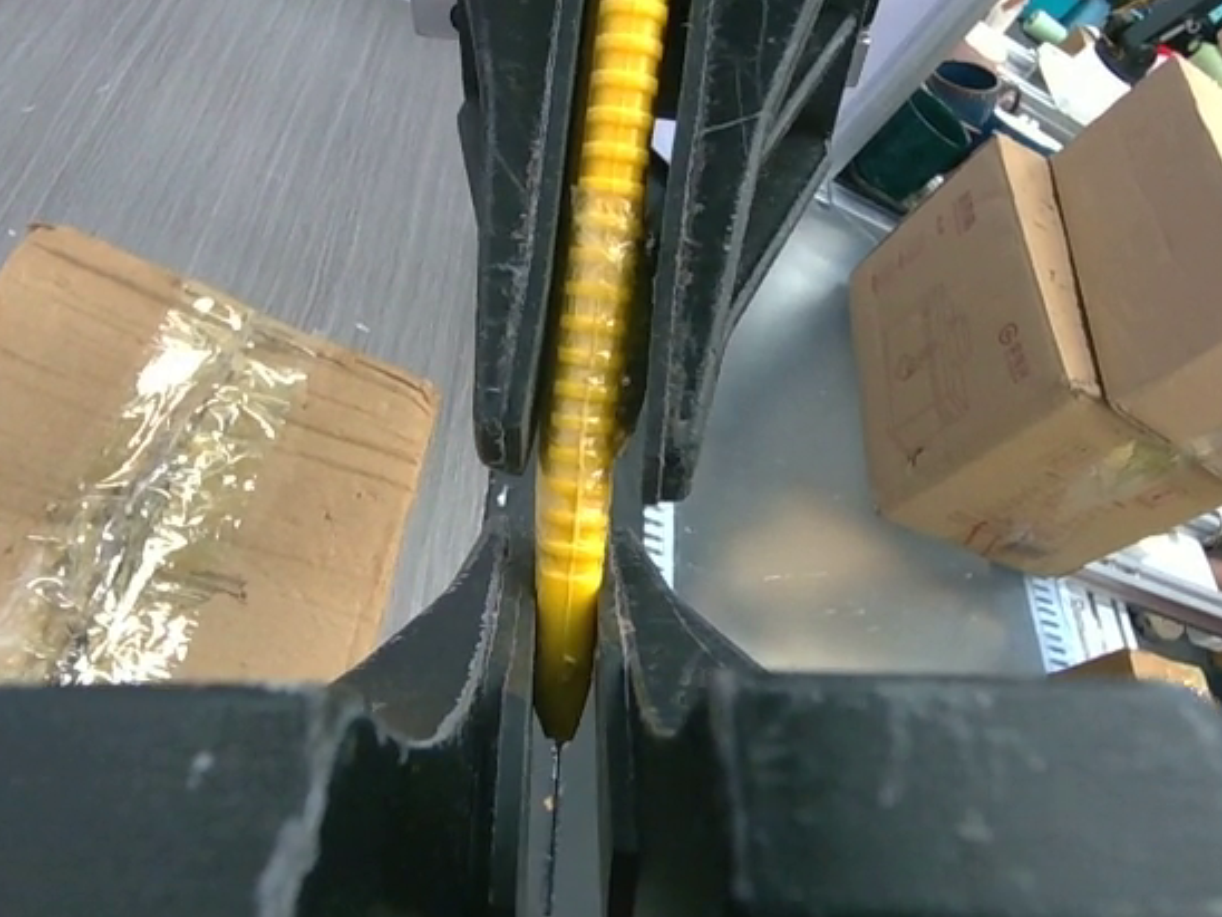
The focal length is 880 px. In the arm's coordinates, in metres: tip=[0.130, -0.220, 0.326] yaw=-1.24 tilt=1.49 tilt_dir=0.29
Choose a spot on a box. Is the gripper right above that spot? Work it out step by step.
Box: pixel (134, 480)
Where the gripper would land: (271, 831)
Error right in the picture ≈ -0.079 m
Error up in the picture ≈ 0.065 m
Picture right, in the arm's axes = (cos(yaw), sin(yaw)) = (cos(-1.24), sin(-1.24)) = (0.325, -0.946)
Picture up, in the arm's axes = (-sin(yaw), cos(yaw)) = (0.946, 0.325)
Move = error right × picture right + error up × picture up = -0.079 × (0.325, -0.946) + 0.065 × (0.946, 0.325) = (0.036, 0.096) m
New position = tip + move = (0.130, -0.220) + (0.036, 0.096) = (0.166, -0.124) m
Distance to move = √(0.036² + 0.096²) = 0.103 m
Lined up (within 0.02 m)? 0.103 ≥ 0.02, so no
